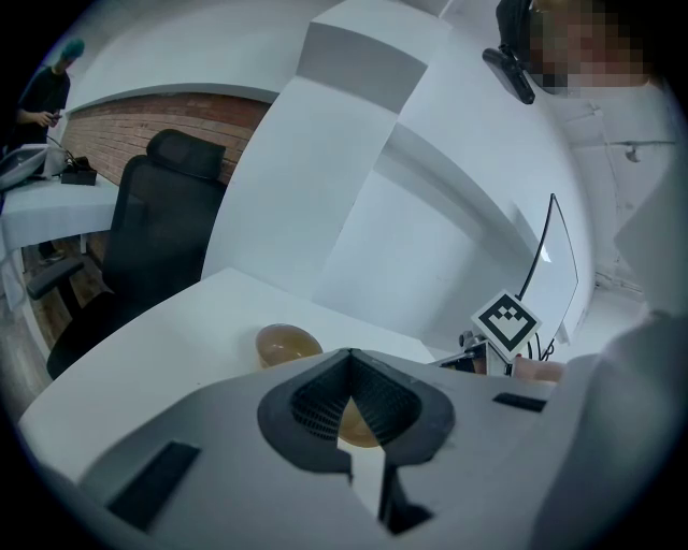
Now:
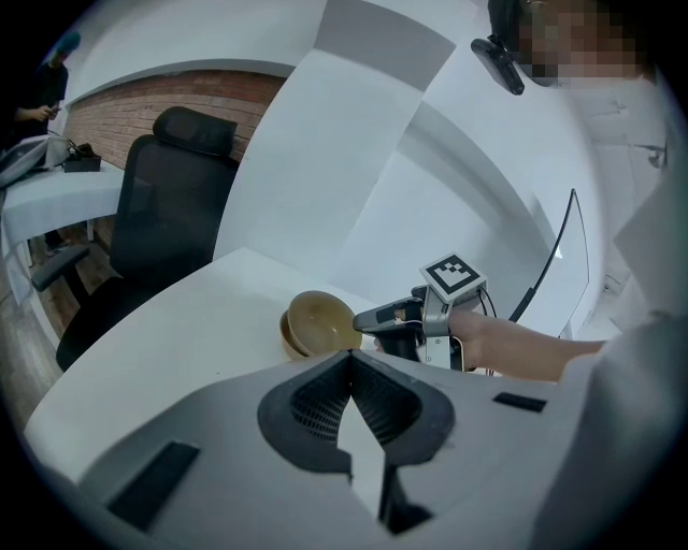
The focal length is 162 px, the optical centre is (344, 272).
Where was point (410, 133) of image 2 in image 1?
[386, 153]
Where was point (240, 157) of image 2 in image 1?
[227, 180]
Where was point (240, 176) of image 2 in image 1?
[227, 199]
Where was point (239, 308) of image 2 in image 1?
[221, 325]
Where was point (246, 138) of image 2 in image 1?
[234, 161]
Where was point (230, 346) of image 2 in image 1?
[211, 360]
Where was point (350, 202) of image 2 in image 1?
[330, 223]
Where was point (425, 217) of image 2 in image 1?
[405, 233]
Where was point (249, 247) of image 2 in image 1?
[235, 267]
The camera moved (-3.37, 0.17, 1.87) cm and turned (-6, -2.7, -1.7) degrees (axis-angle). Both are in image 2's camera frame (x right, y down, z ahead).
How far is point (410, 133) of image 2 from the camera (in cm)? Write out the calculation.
In image 1: (386, 153)
Lens distortion: too large to triangulate
Depth ~ 51.2 cm
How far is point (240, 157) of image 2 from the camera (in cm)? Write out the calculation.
In image 1: (227, 180)
Lens distortion: too large to triangulate
Depth ~ 51.9 cm
